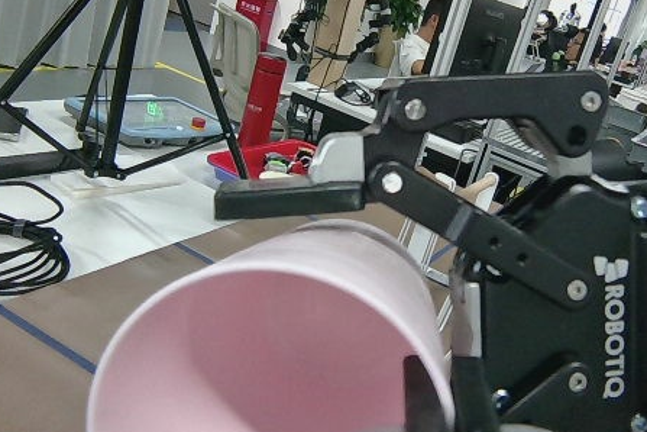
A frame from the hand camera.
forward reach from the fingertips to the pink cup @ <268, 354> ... 39 mm
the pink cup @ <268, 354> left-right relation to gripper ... Left
